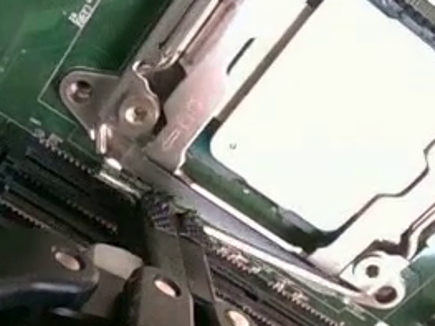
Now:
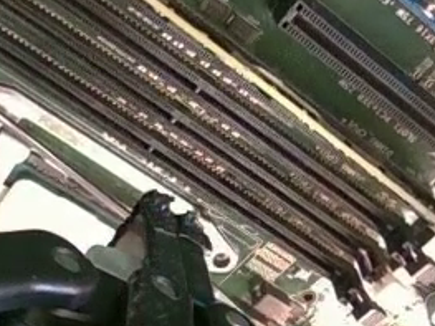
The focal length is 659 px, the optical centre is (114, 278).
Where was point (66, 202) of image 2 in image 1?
[402, 28]
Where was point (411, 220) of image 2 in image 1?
out of view
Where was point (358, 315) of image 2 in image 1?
out of view
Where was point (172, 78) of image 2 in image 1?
out of view
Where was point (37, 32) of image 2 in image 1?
out of view
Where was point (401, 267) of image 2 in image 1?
out of view
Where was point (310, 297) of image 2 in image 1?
out of view
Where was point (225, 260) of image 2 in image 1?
out of view
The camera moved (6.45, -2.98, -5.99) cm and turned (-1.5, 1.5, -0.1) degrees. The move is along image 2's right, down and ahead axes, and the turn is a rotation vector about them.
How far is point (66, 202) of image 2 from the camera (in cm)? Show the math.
Same point in image 1: (402, 28)
Lens distortion: small
Without the rotation = (402, 28) rotated by (1.5, -1.5, 0.1) degrees = (385, 11)
Parallax in x = 385 − 66 = 319 px
Pixels from centre = 385 − 114 = 271 px
Depth = (focal length × move right − pixels from centre × move ahead) / parallax = (659 × 6.45 − 271 × (-5.99)) / 319 = (4250.55 − (-1623.29)) / 319 = 5873.84 / 319 = 18.4 cm
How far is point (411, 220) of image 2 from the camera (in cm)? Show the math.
Same point in image 1: out of view, so can't triangulate
Depth by eye ≈ 18.7 cm
